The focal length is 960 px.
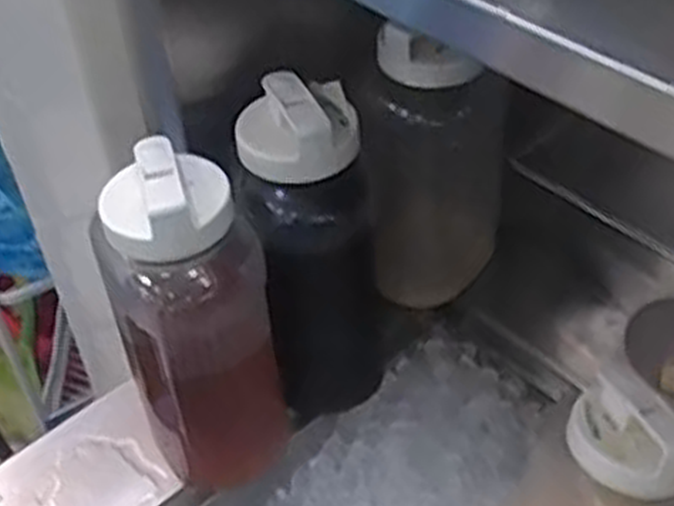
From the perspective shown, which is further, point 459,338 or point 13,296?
point 13,296

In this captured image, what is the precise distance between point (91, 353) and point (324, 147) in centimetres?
96.1

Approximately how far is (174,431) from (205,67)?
27.6cm

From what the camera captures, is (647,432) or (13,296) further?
(13,296)

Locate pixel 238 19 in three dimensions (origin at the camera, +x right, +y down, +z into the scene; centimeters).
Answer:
(-8.5, -20.0, 82.0)

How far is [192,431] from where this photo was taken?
73.8cm

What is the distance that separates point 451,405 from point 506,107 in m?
0.262

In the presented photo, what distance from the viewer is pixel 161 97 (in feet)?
2.280

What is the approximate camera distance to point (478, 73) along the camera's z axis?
0.729 meters

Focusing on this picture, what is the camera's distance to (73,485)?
0.761 metres

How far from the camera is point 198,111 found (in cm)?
70.8

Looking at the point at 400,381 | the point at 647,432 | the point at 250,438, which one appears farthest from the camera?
the point at 400,381

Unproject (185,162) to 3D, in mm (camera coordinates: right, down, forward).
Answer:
(-102, -61, 646)

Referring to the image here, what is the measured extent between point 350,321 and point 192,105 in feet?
0.739

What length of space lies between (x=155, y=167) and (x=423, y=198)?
0.274 meters

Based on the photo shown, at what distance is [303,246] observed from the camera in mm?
664

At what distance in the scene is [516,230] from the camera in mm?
898

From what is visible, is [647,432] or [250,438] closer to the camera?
[647,432]

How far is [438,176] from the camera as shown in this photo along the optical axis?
2.675ft

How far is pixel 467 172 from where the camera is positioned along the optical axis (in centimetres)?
82.8

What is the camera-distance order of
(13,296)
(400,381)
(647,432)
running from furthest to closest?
(13,296)
(400,381)
(647,432)

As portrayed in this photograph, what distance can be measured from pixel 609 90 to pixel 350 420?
355 mm

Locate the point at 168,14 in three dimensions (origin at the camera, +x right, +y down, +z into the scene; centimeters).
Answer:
(-11.7, -16.5, 66.3)
